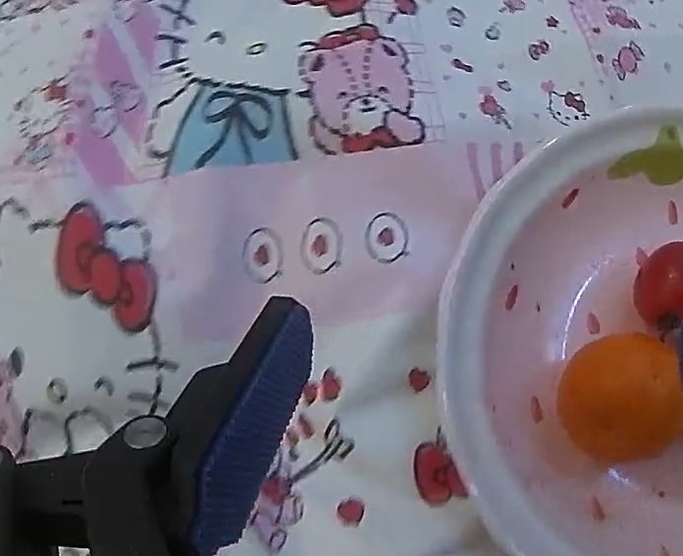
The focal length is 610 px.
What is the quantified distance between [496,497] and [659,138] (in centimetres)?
14.8

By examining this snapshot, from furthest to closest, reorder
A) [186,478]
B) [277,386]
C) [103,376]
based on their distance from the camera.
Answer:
[103,376]
[277,386]
[186,478]

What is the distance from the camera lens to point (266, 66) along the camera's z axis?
231mm

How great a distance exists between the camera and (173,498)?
0.08 m

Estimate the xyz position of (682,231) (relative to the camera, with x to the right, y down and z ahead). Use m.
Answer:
(0.134, -0.015, 0.214)

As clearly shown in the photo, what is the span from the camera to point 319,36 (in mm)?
236

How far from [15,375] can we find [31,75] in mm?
119

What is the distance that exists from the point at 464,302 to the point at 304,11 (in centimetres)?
14.4

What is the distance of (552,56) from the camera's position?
23.0cm

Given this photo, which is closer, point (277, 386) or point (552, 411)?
point (277, 386)

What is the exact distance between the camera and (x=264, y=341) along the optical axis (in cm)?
10.5

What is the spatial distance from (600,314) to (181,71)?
19.1cm

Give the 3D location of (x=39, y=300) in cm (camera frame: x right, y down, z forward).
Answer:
(-11.2, 1.3, 20.5)

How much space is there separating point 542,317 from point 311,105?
4.49 inches

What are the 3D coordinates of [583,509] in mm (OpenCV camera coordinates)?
(75, 81, 183)

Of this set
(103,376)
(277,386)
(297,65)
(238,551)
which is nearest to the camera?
(277,386)

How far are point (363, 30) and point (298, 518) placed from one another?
187mm

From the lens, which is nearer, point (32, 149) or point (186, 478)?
point (186, 478)

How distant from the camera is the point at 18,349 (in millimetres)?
202

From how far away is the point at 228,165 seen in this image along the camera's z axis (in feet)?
0.72

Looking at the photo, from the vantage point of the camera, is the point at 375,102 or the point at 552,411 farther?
the point at 375,102

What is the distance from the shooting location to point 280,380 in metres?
0.11

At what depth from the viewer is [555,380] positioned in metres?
0.20
